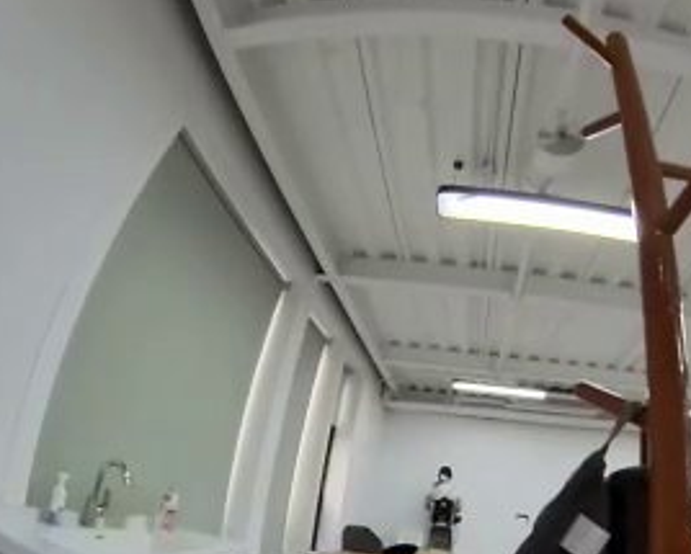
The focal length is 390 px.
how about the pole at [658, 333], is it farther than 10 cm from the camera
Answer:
Yes.
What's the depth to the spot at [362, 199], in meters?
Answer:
Approx. 2.608 m.
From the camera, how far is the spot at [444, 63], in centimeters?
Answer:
Approx. 172.0 cm.
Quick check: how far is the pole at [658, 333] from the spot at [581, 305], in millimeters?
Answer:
Approx. 2699 mm.
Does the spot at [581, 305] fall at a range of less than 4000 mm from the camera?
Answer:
Yes.
